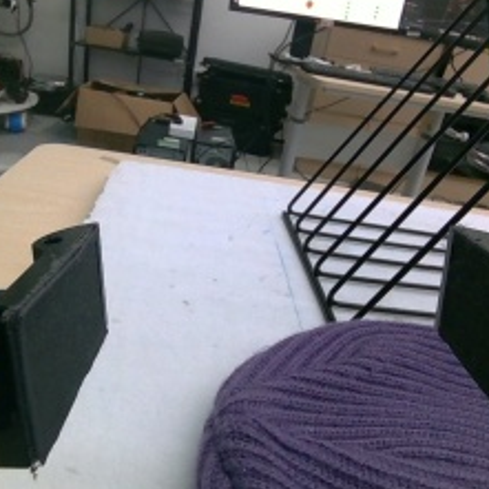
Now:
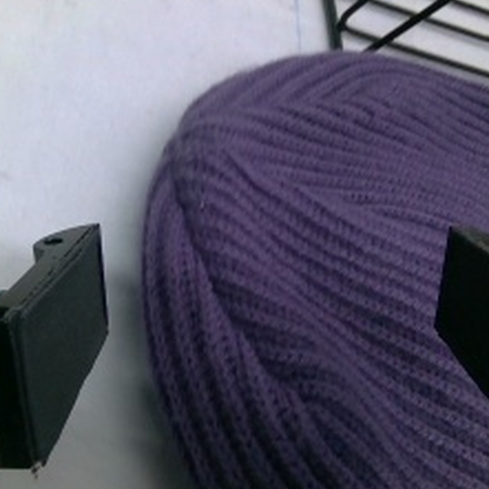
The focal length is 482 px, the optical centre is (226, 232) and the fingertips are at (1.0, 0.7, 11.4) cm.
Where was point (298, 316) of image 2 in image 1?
out of view
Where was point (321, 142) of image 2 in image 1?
[334, 400]
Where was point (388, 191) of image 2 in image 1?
[402, 434]
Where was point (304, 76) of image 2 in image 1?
[307, 348]
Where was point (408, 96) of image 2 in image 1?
[396, 350]
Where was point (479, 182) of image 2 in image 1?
[482, 413]
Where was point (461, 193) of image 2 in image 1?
[468, 426]
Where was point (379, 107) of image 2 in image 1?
[374, 363]
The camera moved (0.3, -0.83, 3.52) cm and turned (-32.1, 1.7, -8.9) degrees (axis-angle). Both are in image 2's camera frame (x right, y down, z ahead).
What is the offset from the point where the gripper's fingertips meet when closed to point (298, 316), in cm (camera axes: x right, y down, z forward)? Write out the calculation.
Match in image 1: out of view, so can't triangulate
Depth by eye ≈ 12.0 cm
Right of the camera = (x − centre x) × depth / focal length = (298 − 226) × 12.0 / 482 = 1.8 cm
Down from the camera = (y − centre y) × depth / focal length = (316 − 232) × 12.0 / 482 = 2.1 cm
From the fingertips = (right, down, depth) − fingertips = (1.8, 2.1, 12.0) − (1.0, 0.7, 11.4) = (0.8, 1.4, 0.6) cm
If I closed now, would that point be between the fingertips? maybe
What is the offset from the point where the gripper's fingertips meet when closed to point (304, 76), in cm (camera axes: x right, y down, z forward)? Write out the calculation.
Match in image 1: (307, 348)
Lens distortion: small
With the camera's turn undone = (307, 348) rotated by (32.1, -1.7, 8.9) degrees = (296, 82)
Parallax in x = 296 − 304 = -8 px, too small to triangulate
Depth by eye ≈ 16.1 cm
Right of the camera = (x − centre x) × depth / focal length = (304 − 226) × 16.1 / 482 = 2.6 cm
Down from the camera = (y − centre y) × depth / focal length = (76 − 232) × 16.1 / 482 = -5.2 cm
From the fingertips = (right, down, depth) − fingertips = (2.6, -5.2, 16.1) − (1.0, 0.7, 11.4) = (1.6, -5.9, 4.7) cm
If I closed now, would that point be between the fingertips? no
